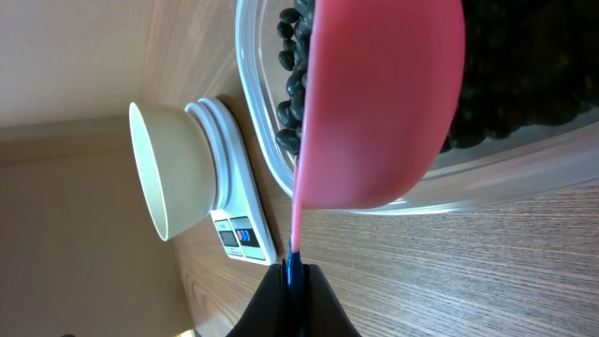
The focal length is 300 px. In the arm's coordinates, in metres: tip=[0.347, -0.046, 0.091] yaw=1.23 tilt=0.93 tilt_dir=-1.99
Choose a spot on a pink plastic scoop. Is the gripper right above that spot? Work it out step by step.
Pink plastic scoop: at (387, 43)
Going straight down, the gripper lands at: (462, 193)
Offset right in the picture ~ 0.015 m, after correcting for the viewing angle (in raw pixels, the point is left of the landing spot)
Offset up in the picture ~ 0.069 m
Picture right, in the arm's axes = (cos(yaw), sin(yaw)) = (cos(1.23), sin(1.23)) = (0.334, 0.942)
Picture up, in the arm's axes = (-sin(yaw), cos(yaw)) = (-0.942, 0.334)
Move = offset right * picture right + offset up * picture up = 0.015 * (0.334, 0.942) + 0.069 * (-0.942, 0.334) = (-0.060, 0.037) m
Target = tip + move = (0.347, -0.046) + (-0.060, 0.037) = (0.287, -0.009) m
Distance to move = sqrt((-0.060)**2 + 0.037**2) = 0.070 m
Lined up (within 0.02 m)? 0.070 >= 0.02, so no
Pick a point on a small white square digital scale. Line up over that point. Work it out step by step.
Small white square digital scale: at (238, 215)
Going straight down, the gripper lands at: (462, 193)
Offset right in the picture ~ -0.240 m
Offset up in the picture ~ -0.119 m
Picture right, in the arm's axes = (cos(yaw), sin(yaw)) = (cos(1.23), sin(1.23)) = (0.334, 0.942)
Picture up, in the arm's axes = (-sin(yaw), cos(yaw)) = (-0.942, 0.334)
Move = offset right * picture right + offset up * picture up = -0.240 * (0.334, 0.942) + (-0.119) * (-0.942, 0.334) = (0.032, -0.266) m
Target = tip + move = (0.347, -0.046) + (0.032, -0.266) = (0.379, -0.312) m
Distance to move = sqrt(0.032**2 + (-0.266)**2) = 0.268 m
Lined up already (within 0.02 m)? 0.268 >= 0.02, so no
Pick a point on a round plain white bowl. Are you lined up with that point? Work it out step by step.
Round plain white bowl: at (171, 145)
Going straight down, the gripper lands at: (462, 193)
Offset right in the picture ~ -0.248 m
Offset up in the picture ~ -0.022 m, after correcting for the viewing angle (in raw pixels, the point is above the landing spot)
Picture right, in the arm's axes = (cos(yaw), sin(yaw)) = (cos(1.23), sin(1.23)) = (0.334, 0.942)
Picture up, in the arm's axes = (-sin(yaw), cos(yaw)) = (-0.942, 0.334)
Move = offset right * picture right + offset up * picture up = -0.248 * (0.334, 0.942) + (-0.022) * (-0.942, 0.334) = (-0.062, -0.241) m
Target = tip + move = (0.347, -0.046) + (-0.062, -0.241) = (0.285, -0.287) m
Distance to move = sqrt((-0.062)**2 + (-0.241)**2) = 0.249 m
Lined up (within 0.02 m)? 0.249 >= 0.02, so no
